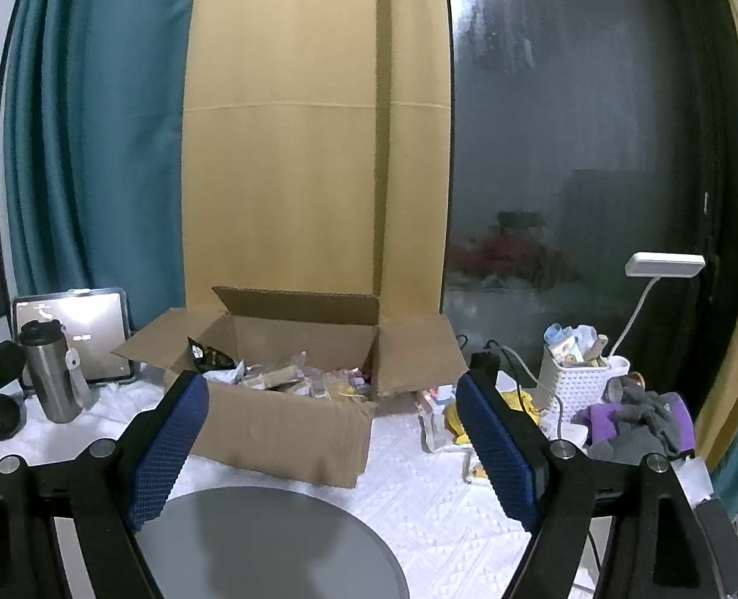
Query: Between the spot at pixel <540, 22> and the spot at pixel <530, 288>, which is further from where the shot was taken? Return JSON.
Result: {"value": "spot at pixel <530, 288>"}
Query: Between the spot at pixel <493, 131> and the spot at pixel <365, 426>, which is further from where the shot was taken? Return JSON.
Result: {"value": "spot at pixel <493, 131>"}
Query: Between the spot at pixel <265, 405> and the spot at pixel <628, 374>, which is further from where the shot was taken? Return JSON.
Result: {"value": "spot at pixel <628, 374>"}
Query: distance camera the spot at pixel <110, 361>
(Unit: centimeters) A rough figure will do. Return JSON.
Result: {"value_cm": 54}
Query: What is the distance between the spot at pixel <110, 361> and the spot at pixel <493, 131>, measured point to point in centimeters? A rough figure will do. Return JSON.
Result: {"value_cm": 85}
